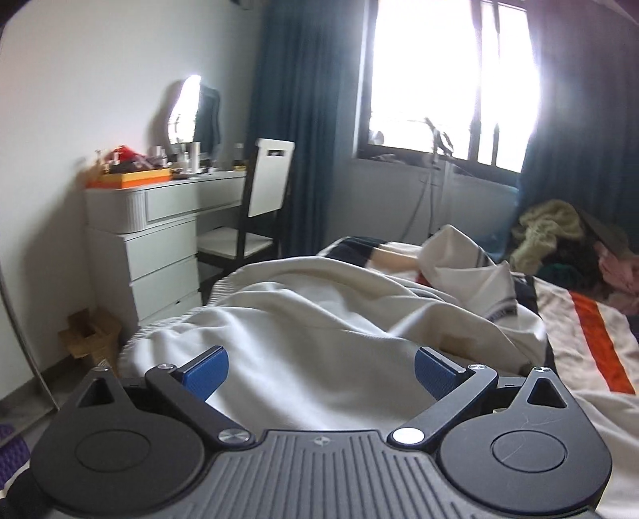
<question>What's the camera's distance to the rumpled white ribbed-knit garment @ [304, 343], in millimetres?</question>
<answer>326 millimetres</answer>
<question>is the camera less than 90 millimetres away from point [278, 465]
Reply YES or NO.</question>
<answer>YES</answer>
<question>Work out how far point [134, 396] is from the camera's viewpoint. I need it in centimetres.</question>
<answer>7.7 centimetres</answer>
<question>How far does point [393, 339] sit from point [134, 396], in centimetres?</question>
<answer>28.9 centimetres</answer>
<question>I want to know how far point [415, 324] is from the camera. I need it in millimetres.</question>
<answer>349 millimetres</answer>
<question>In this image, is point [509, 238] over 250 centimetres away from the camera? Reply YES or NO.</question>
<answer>NO</answer>
